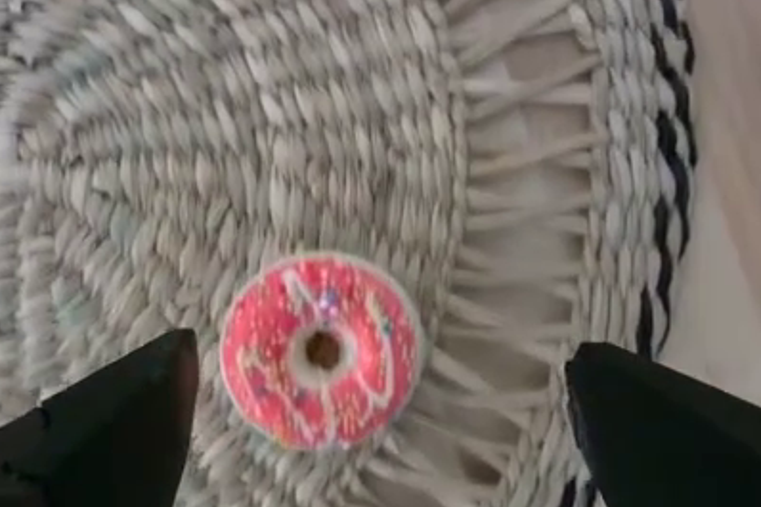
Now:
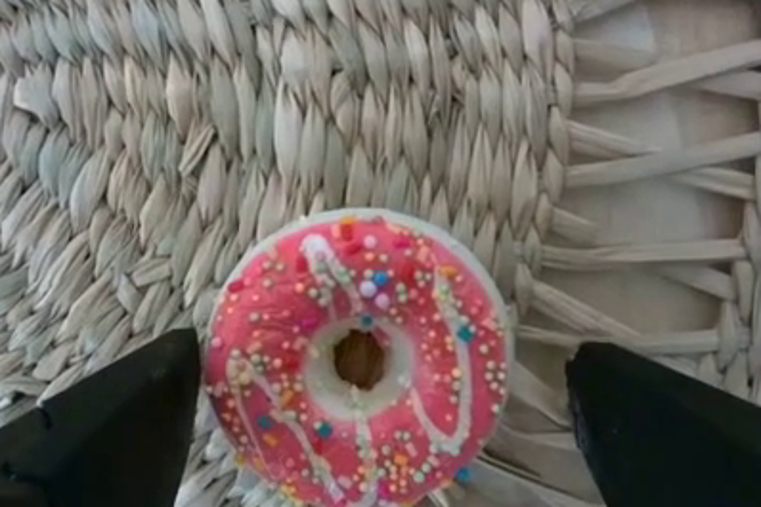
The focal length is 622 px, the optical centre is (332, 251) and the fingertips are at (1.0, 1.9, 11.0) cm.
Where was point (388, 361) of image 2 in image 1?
[342, 349]
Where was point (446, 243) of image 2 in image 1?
[374, 273]
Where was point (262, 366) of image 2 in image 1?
[259, 355]
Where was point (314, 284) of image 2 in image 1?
[290, 302]
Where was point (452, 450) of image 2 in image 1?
[382, 404]
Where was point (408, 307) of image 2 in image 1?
[350, 314]
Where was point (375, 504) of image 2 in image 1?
[335, 442]
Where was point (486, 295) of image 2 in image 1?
[401, 305]
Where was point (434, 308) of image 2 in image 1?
[367, 315]
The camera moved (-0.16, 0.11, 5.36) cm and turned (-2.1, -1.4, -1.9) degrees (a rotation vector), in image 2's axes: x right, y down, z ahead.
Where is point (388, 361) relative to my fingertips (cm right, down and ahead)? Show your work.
Match in image 1: (342, 349)
Lens distortion: small
Without the rotation = (342, 349) rotated by (2.1, 1.4, 1.9) degrees = (354, 326)
Disparity in y = 326 - 361 = -35 px
Pixels from centre = 326 - 251 = 75 px
Depth = (focal length × move down - pixels from centre × move ahead) / disparity = (622 × 0.11 - 75 × 5.36) / (-35) = (68.42 - 402) / (-35) = -333.58 / (-35) = 9.5 cm
Right of the camera = (x - centre x) × depth / focal length = (388 - 332) × 9.5 / 622 = 0.9 cm
Down from the camera = (y - centre y) × depth / focal length = (361 - 251) × 9.5 / 622 = 1.7 cm
From the fingertips = (right, down, depth) - fingertips = (0.9, 1.7, 9.5) - (1.0, 1.9, 11.0) = (-0.1, -0.2, -1.5) cm
Between the fingers? yes
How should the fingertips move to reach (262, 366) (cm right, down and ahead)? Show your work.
Match in image 1: (259, 355)
Lens distortion: small
Without the rotation = (259, 355) rotated by (2.1, 1.4, 1.9) degrees = (272, 329)
Disparity in y = 329 - 366 = -37 px
Pixels from centre = 329 - 251 = 78 px
Depth = (focal length × move down - pixels from centre × move ahead) / disparity = (622 × 0.11 - 78 × 5.36) / (-37) = (68.42 - 418.08) / (-37) = -349.66 / (-37) = 9.5 cm
Right of the camera = (x - centre x) × depth / focal length = (262 - 332) × 9.5 / 622 = -1.1 cm
Down from the camera = (y - centre y) × depth / focal length = (366 - 251) × 9.5 / 622 = 1.8 cm
From the fingertips = (right, down, depth) - fingertips = (-1.1, 1.8, 9.5) - (1.0, 1.9, 11.0) = (-2.1, -0.1, -1.5) cm
Between the fingers? maybe
